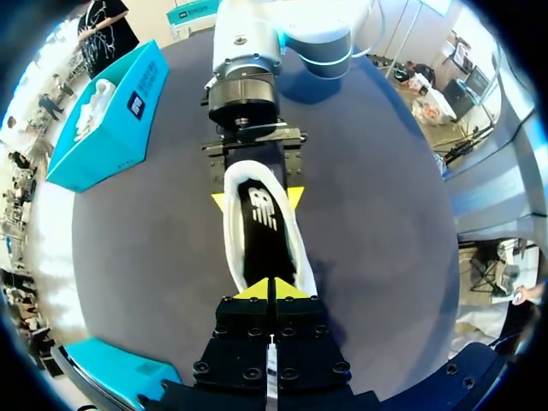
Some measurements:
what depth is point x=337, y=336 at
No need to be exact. I'd estimate 22 cm.
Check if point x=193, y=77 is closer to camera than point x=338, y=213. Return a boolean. false
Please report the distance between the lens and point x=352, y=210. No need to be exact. Its depth is about 27 cm.
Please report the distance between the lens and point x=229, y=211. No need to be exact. I'd estimate 19 cm.
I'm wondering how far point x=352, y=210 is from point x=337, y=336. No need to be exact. roughly 21 cm
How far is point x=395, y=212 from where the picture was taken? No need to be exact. Somewhere near 26 cm.
